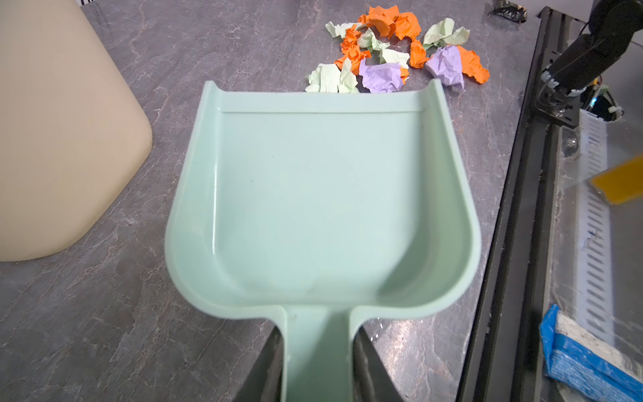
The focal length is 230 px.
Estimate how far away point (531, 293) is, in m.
0.240
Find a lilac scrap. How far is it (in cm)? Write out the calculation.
Pixel: (382, 76)
Endpoints: (360, 75), (401, 79)
Size in the image = √((401 − 360)² + (79 − 75)²) = 41 px
Real size ≈ 6.4 cm
Distance = focal length × real size / size in the image = 230 × 6.4 / 41 = 35.9 cm
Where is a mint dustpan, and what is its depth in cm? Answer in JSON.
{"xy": [322, 232], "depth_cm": 12.4}
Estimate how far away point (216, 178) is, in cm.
13.2
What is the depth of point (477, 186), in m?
0.296
